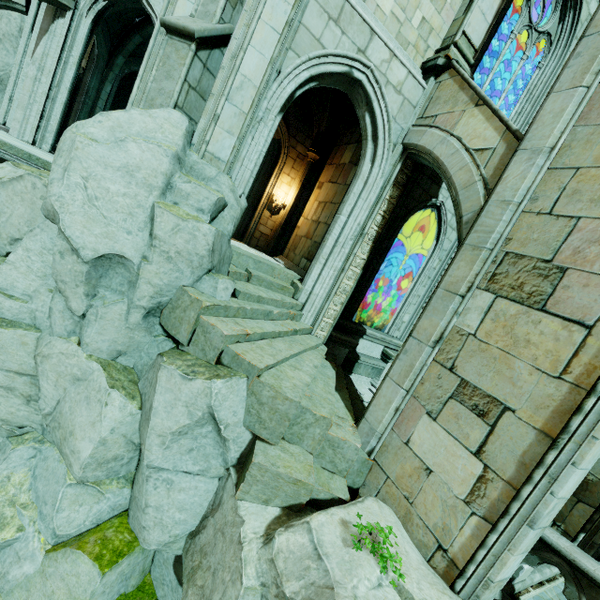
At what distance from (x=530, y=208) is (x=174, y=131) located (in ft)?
19.4

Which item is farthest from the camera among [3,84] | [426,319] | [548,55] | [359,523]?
[3,84]

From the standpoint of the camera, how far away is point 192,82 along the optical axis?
5668 millimetres

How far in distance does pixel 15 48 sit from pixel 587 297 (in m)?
25.4

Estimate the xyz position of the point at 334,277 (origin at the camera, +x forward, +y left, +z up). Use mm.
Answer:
(7949, -907, 609)

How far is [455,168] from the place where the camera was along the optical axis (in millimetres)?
5848

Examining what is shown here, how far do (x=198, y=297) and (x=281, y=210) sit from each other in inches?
331

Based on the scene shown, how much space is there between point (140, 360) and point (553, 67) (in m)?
13.8

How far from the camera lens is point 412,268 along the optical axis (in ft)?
37.3

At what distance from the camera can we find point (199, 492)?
4.99m

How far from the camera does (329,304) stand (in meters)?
8.05

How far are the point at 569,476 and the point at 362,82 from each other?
765 centimetres

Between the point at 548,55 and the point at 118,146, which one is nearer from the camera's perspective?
the point at 118,146

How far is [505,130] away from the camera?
5.25 metres

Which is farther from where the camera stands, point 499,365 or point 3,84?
point 3,84

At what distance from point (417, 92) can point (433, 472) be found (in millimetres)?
8025

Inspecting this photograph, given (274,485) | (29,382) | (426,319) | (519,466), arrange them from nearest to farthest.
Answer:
1. (519,466)
2. (274,485)
3. (426,319)
4. (29,382)

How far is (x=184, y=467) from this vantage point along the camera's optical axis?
16.1 feet

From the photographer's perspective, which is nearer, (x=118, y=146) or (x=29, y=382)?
(x=118, y=146)

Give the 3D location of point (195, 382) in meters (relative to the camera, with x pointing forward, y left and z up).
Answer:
(4.44, 1.55, -1.21)

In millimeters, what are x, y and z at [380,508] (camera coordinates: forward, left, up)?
(4555, -1217, -3167)

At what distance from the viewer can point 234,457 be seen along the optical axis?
493 cm

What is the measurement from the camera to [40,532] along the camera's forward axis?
18.1 feet
